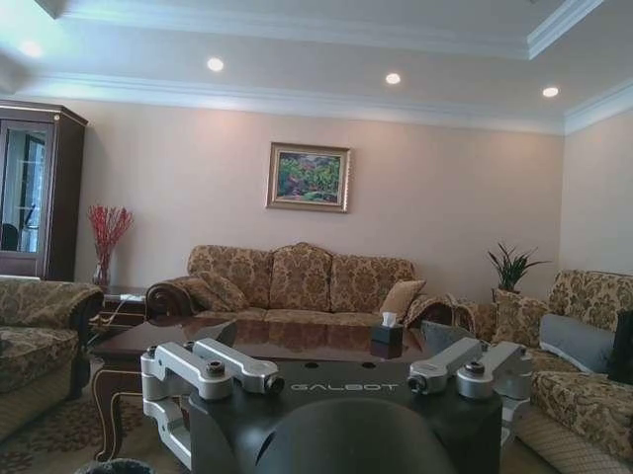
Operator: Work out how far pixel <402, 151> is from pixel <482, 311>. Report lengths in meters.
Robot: ~1.86 meters.
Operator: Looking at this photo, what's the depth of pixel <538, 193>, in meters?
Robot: ~3.86 meters.
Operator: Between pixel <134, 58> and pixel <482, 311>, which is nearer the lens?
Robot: Pixel <482, 311>.
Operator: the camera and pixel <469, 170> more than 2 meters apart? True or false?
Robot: True.
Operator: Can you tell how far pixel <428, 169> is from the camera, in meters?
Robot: ~3.82 meters.
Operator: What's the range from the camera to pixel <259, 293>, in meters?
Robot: ~3.38 meters.
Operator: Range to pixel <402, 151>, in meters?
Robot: ~3.82 meters.
